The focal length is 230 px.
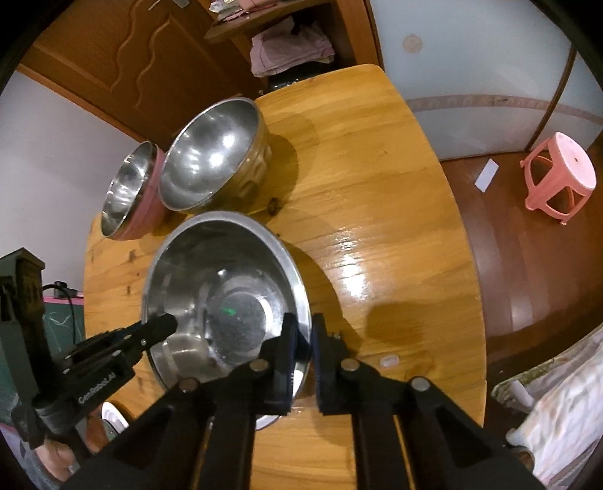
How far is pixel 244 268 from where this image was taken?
0.574 feet

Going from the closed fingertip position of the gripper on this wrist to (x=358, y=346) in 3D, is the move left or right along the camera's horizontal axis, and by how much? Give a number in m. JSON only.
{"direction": "right", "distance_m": 0.037}

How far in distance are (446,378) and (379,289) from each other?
82 mm

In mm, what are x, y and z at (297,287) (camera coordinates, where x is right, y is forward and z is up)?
(-2, 118, -14)

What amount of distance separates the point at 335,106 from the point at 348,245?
0.144 m

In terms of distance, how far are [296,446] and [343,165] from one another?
0.770 feet

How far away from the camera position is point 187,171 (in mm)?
186

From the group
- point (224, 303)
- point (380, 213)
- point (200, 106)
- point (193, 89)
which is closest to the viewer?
point (380, 213)

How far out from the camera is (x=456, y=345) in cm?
12.1

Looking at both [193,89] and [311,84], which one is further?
[193,89]

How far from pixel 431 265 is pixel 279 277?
0.341ft

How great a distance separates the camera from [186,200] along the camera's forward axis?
0.173 m

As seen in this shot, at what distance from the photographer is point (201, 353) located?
0.569 feet

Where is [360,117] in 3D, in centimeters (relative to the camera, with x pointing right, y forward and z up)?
(5.3, 17.8, 13.0)

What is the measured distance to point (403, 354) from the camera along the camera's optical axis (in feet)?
0.439

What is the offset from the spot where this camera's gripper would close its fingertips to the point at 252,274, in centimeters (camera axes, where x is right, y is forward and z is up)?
(-3.9, 4.6, 2.5)

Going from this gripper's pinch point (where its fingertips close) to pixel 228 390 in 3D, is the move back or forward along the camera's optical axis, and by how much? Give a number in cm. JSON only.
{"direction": "back", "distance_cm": 6.4}

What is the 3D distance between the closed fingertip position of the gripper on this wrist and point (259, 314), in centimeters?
5.4

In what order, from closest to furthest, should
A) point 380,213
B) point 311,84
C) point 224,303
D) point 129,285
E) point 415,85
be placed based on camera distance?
point 380,213, point 224,303, point 311,84, point 129,285, point 415,85

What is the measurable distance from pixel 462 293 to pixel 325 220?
0.113 metres

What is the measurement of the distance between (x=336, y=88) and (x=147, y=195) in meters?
0.223

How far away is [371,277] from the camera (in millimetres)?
152

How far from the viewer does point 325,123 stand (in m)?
0.190

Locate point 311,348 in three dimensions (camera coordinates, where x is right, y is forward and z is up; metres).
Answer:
(0.005, 0.109, -0.044)

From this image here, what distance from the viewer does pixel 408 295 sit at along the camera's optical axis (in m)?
0.140

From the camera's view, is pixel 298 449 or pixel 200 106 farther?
pixel 200 106
